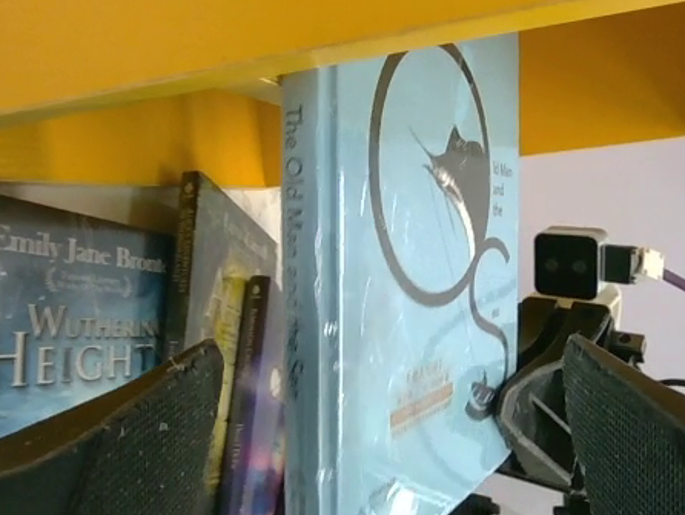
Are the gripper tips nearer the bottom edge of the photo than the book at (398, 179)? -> Yes.
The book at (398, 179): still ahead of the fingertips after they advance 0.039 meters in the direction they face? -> Yes
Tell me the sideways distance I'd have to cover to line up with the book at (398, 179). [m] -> With respect to the gripper tips, the lateral displacement of the book at (398, 179) is 0.003 meters right.
